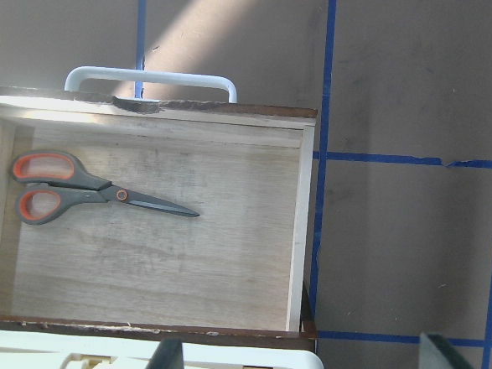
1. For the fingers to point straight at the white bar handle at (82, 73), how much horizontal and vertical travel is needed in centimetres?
Left: 19.2 cm, up: 15.8 cm.
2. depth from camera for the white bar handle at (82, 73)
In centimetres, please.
36.8 cm.
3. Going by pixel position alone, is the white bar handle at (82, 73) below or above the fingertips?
Above.
